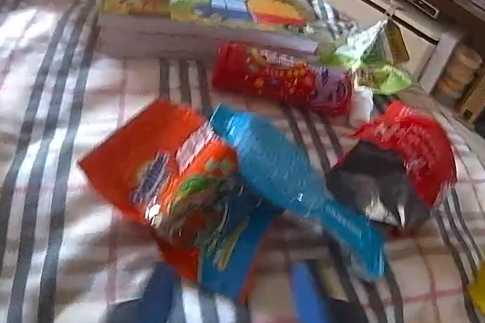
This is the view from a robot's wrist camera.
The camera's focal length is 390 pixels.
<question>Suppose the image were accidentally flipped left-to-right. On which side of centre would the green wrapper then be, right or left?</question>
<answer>left</answer>
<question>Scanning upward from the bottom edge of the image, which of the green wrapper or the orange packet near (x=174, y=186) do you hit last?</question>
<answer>the green wrapper</answer>
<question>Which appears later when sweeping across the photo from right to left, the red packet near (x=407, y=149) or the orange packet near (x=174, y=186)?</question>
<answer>the orange packet</answer>
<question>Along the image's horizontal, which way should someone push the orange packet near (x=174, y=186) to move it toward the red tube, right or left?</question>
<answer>right</answer>
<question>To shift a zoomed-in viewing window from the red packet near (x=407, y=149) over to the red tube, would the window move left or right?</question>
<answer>left</answer>
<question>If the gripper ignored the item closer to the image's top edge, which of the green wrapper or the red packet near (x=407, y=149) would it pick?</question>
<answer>the red packet</answer>
